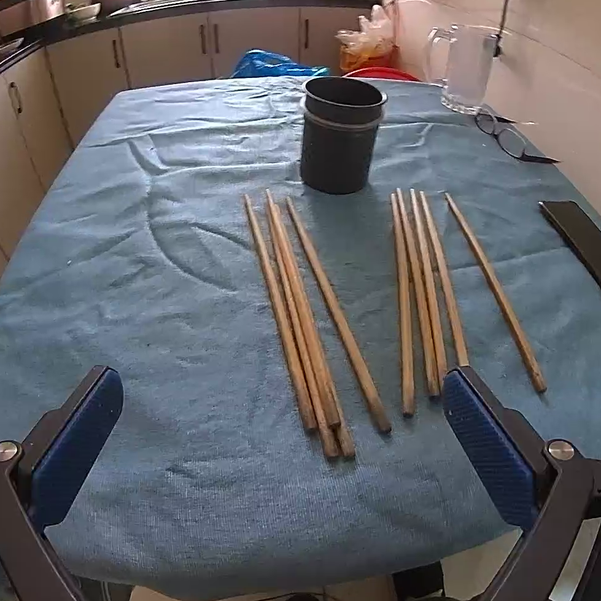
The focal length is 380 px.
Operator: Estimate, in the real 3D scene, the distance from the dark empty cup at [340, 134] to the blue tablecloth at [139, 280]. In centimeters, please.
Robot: roughly 21.6 centimeters
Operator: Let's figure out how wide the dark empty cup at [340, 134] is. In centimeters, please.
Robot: roughly 7.0 centimeters
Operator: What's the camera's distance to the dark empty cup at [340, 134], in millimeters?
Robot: roughly 327 millimeters
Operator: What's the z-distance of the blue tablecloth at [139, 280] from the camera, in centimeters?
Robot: roughly 29.1 centimeters
